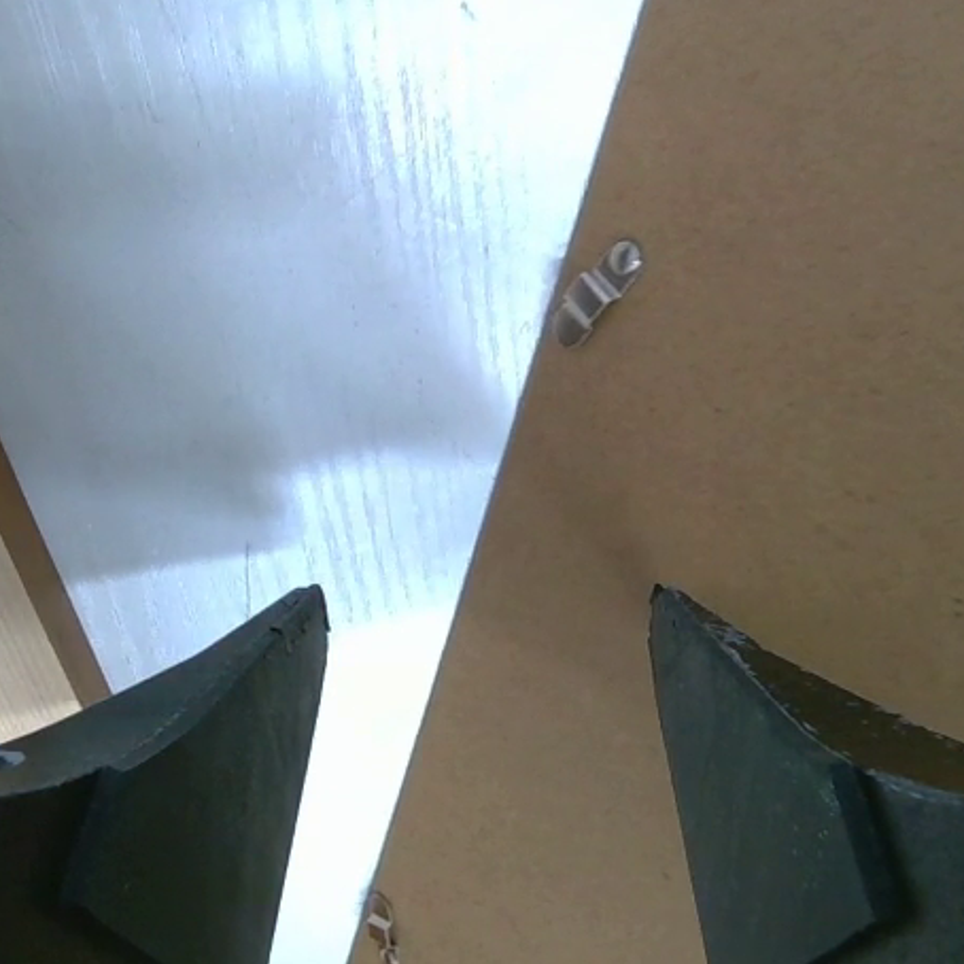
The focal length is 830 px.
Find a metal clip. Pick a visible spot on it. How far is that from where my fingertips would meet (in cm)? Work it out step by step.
Where the fingertips would meet: at (478, 601), depth ≈ 14.9 cm
Metal clip: at (593, 291), depth ≈ 13.8 cm
Forward = object depth − fingertip depth = 13.8 − 14.9 = -1.1 cm
Right of the fingertips ≈ 1.9 cm
Down from the fingertips ≈ -5.3 cm
Total distance = √(forward² + right² + down²) = √((-1.1)² + 1.9² + (-5.3)²) = 5.7 cm
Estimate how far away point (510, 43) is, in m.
0.124
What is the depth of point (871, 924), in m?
0.061
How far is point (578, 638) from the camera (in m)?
0.168
